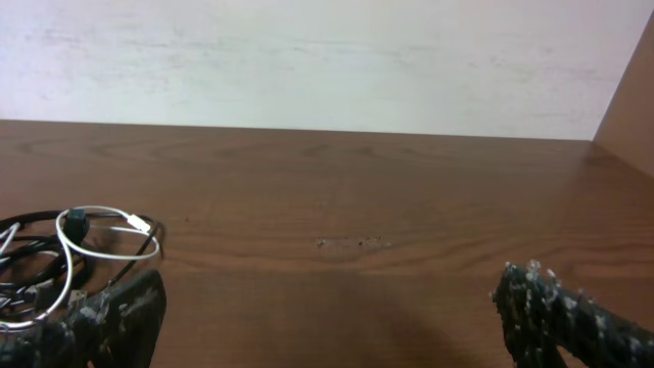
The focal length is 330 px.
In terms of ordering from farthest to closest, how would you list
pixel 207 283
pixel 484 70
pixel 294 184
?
1. pixel 484 70
2. pixel 294 184
3. pixel 207 283

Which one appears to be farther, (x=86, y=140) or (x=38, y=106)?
(x=38, y=106)

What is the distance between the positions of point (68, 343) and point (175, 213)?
351 millimetres

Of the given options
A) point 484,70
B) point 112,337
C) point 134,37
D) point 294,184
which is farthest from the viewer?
point 484,70

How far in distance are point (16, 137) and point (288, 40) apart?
0.470m

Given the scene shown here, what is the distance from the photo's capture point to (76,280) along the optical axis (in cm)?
29.6

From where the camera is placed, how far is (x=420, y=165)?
0.521m

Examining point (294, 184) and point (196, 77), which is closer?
point (294, 184)

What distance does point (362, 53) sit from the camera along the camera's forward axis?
1.799ft

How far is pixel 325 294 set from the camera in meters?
0.299

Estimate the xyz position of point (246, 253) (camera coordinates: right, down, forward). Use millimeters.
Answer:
(-79, 72, 340)

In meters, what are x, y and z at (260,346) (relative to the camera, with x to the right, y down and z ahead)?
(-0.049, 0.127, 0.255)

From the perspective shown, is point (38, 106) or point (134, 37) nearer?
point (134, 37)

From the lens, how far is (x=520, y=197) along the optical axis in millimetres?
453

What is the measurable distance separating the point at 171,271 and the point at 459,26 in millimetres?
540

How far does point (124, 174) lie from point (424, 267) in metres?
0.407

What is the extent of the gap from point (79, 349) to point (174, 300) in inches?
9.83

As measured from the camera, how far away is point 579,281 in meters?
0.327

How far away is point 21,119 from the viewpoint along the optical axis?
591 mm

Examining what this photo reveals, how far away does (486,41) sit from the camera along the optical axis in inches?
21.40

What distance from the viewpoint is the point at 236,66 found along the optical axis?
1.816 feet

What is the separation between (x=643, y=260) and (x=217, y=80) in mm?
624

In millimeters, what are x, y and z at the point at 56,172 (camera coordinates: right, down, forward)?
(-367, -14, 451)
